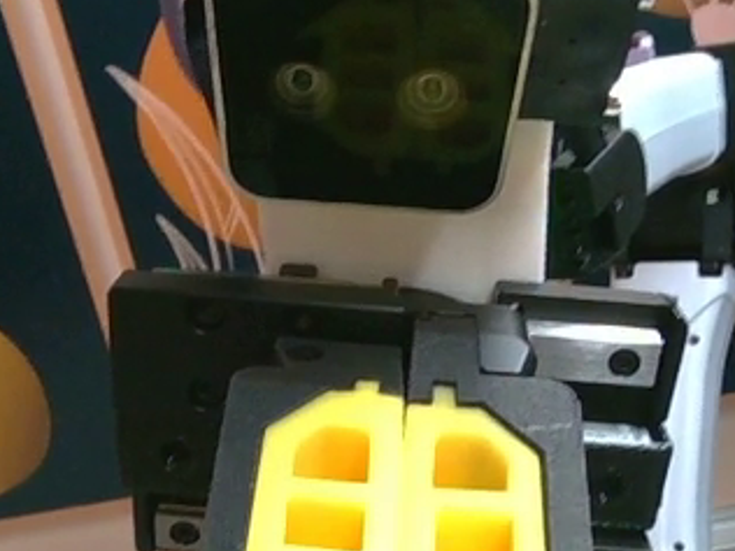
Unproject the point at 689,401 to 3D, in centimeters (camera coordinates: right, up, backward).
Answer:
(16.5, -6.5, -46.6)

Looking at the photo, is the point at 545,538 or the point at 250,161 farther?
the point at 250,161

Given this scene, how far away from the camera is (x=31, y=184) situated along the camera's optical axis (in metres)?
0.748

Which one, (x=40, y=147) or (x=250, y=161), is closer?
(x=250, y=161)

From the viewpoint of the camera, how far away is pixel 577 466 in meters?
0.128

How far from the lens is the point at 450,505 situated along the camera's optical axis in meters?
0.121

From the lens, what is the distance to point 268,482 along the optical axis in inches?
4.83

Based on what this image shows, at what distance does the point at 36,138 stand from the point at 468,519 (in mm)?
690

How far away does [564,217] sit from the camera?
0.271 m

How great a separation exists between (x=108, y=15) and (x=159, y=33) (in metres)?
0.040

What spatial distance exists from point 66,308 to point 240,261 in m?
0.155

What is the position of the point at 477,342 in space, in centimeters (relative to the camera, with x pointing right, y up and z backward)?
(1.8, -1.1, -14.8)

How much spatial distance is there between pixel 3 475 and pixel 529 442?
0.788 meters

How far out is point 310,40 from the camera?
0.131m

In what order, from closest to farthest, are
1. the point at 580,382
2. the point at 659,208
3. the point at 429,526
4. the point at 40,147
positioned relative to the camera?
1. the point at 429,526
2. the point at 580,382
3. the point at 659,208
4. the point at 40,147

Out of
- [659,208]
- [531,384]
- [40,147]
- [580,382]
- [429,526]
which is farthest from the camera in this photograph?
[40,147]

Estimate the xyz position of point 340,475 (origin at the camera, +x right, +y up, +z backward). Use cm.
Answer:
(-0.4, -3.0, -13.4)

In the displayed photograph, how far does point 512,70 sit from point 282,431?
6.0cm

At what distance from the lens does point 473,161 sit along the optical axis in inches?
5.68

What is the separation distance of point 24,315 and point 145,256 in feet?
0.388

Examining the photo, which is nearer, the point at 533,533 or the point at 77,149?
the point at 533,533

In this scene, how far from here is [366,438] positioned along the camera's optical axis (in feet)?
0.428

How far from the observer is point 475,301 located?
173mm
